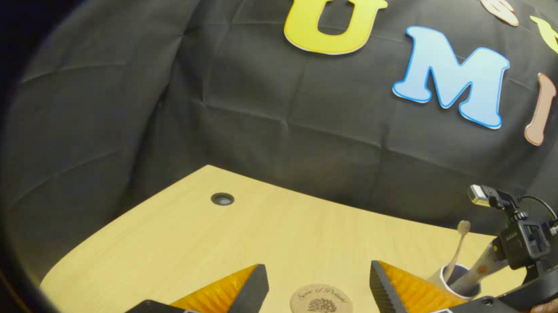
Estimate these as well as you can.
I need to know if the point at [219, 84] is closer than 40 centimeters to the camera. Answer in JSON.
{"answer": false}

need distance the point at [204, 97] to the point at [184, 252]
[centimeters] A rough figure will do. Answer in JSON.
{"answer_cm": 70}

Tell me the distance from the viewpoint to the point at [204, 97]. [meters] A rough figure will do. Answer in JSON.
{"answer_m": 0.82}

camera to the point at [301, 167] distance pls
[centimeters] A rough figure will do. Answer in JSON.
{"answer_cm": 75}

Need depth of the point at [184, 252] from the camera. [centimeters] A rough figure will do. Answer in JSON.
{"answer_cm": 33}

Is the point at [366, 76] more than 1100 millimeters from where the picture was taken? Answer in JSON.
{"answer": false}

